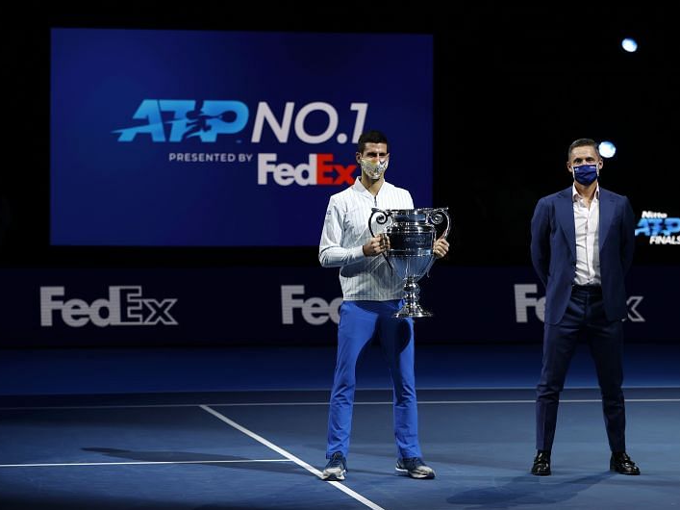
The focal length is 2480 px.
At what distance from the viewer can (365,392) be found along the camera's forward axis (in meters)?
24.6

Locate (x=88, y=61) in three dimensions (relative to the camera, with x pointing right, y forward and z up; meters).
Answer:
(-3.45, 34.03, 2.66)

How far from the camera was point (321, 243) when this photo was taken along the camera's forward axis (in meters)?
16.2

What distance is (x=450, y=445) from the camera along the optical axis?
1844 cm

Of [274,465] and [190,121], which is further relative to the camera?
[190,121]

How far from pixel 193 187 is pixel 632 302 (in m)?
6.31

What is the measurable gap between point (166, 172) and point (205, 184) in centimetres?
56

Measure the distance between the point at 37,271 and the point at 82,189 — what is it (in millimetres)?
2386

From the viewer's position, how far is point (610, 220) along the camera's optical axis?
16054mm

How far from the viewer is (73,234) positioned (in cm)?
3417

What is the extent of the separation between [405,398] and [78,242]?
61.8 ft

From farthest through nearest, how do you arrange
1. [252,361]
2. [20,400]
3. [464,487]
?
[252,361] → [20,400] → [464,487]

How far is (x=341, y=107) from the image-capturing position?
34.8 metres

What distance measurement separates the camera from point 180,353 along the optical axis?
31.7m

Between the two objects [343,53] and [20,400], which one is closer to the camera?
[20,400]

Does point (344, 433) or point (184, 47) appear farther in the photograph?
point (184, 47)

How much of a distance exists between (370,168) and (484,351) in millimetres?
16734

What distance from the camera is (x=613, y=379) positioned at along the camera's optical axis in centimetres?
1619

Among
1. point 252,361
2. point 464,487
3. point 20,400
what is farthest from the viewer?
point 252,361

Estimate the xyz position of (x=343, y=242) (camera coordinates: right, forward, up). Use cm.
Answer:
(2, 1605, 8)

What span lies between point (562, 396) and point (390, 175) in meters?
11.2

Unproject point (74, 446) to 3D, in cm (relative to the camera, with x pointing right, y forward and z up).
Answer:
(-197, 1840, -141)

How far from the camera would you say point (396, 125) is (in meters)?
34.9
